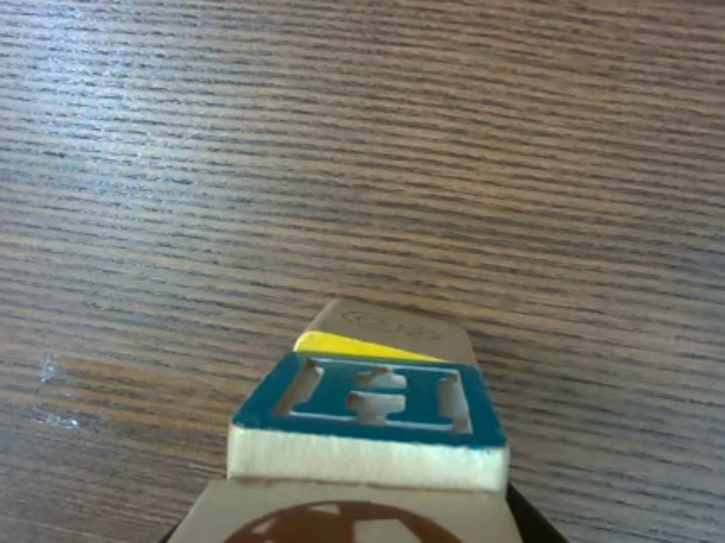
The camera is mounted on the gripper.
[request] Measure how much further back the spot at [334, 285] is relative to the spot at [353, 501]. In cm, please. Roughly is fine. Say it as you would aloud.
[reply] Six centimetres.
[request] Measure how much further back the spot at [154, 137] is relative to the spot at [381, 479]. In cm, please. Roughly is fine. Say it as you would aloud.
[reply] Six centimetres.
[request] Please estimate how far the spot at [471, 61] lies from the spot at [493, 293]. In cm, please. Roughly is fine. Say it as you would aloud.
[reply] Five centimetres.
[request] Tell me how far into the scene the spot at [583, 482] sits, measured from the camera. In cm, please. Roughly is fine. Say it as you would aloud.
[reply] Twelve centimetres.
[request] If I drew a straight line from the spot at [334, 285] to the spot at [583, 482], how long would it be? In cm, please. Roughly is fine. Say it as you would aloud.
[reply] Seven centimetres.
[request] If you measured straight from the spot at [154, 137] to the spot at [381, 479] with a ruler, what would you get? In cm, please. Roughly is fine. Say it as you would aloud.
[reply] Nine centimetres.
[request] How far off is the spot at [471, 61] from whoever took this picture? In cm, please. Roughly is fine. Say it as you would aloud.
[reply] Eleven centimetres.
